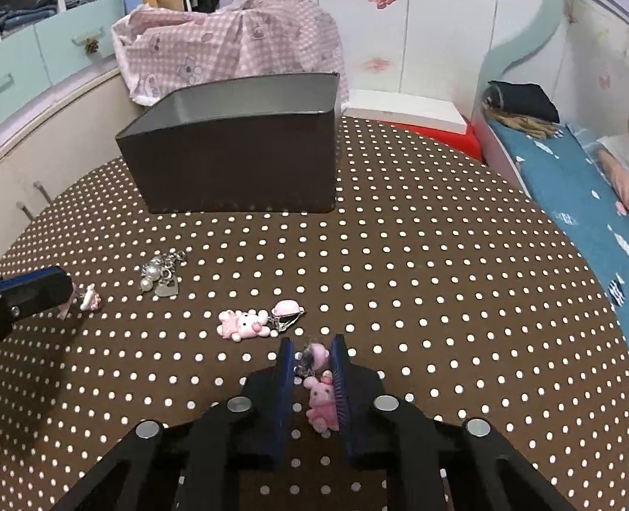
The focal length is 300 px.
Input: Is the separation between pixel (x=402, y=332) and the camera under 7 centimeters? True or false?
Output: False
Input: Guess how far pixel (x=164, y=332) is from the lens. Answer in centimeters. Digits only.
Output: 13.8
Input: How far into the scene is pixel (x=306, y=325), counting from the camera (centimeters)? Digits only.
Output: 13.7
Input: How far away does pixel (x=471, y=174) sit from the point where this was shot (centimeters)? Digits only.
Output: 21.9
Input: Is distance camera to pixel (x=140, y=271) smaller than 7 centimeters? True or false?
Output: False
